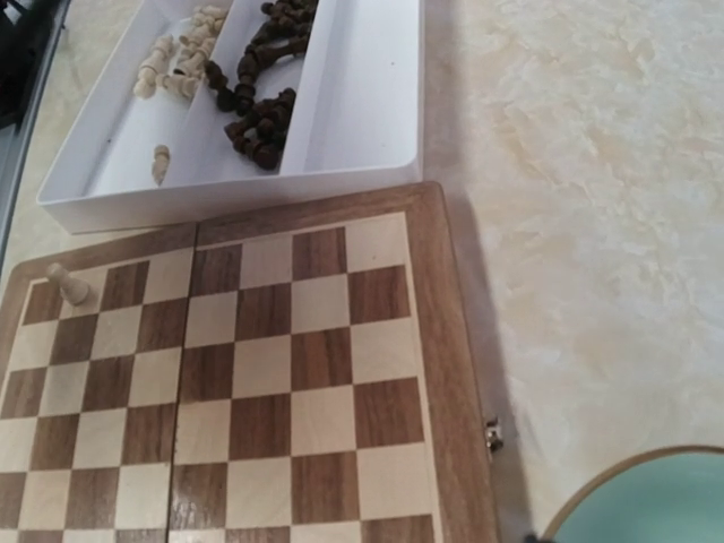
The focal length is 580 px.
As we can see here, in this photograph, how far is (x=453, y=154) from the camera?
35.8 centimetres

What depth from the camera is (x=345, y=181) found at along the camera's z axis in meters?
0.323

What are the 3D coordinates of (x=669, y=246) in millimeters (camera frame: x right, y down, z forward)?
(170, -14, 291)

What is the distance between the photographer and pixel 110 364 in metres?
0.295

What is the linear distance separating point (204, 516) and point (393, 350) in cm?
11.4

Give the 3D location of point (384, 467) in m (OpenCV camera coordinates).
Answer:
(0.012, 0.083, 0.237)

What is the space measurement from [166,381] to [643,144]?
0.309 m

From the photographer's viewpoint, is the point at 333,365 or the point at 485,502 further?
the point at 333,365

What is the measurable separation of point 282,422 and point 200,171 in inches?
8.34

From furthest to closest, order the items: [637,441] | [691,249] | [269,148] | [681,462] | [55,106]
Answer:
[55,106]
[269,148]
[691,249]
[637,441]
[681,462]

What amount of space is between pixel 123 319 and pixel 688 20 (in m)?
0.450

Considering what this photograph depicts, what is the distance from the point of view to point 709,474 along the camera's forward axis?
0.583 ft

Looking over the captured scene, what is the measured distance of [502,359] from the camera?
27.8 centimetres

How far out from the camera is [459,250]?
318 mm

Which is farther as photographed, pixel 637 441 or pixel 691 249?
pixel 691 249

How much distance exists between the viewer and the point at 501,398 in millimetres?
268

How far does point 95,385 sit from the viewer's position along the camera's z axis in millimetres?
290

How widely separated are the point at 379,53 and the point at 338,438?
11.88 inches

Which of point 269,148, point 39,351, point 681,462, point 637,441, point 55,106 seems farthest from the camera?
point 55,106

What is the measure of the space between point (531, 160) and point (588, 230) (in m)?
0.062

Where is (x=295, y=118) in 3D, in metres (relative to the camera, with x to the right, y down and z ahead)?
(-0.041, -0.104, 0.384)

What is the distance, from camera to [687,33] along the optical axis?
37.9 cm
